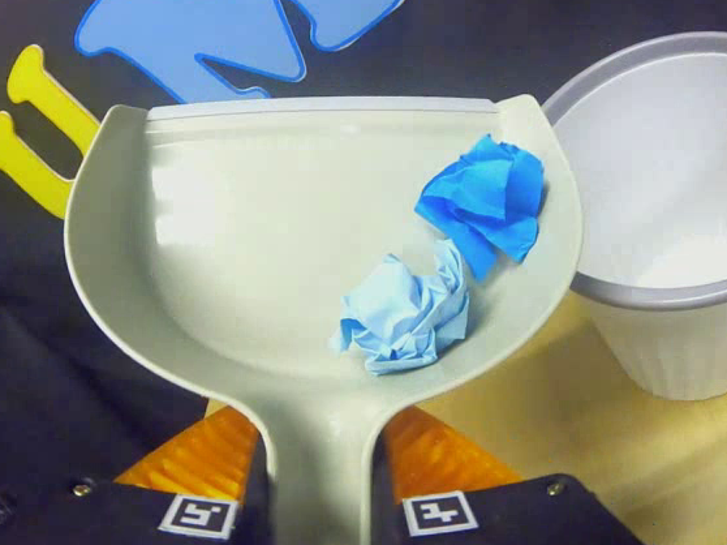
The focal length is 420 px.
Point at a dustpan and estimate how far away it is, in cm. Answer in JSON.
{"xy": [267, 241], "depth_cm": 17.1}
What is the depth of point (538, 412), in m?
0.32
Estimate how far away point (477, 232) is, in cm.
15.8
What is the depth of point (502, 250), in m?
0.16
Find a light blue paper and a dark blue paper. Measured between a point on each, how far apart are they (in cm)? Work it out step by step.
Light blue paper: at (405, 314), depth ~ 14.6 cm
Dark blue paper: at (486, 200), depth ~ 15.0 cm
Offset across the image ~ 5.7 cm
Depth offset = 15.0 - 14.6 = 0.4 cm
Distance = sqrt(offset across the image**2 + depth offset**2) = sqrt(5.7**2 + 0.4**2) = 5.7 cm
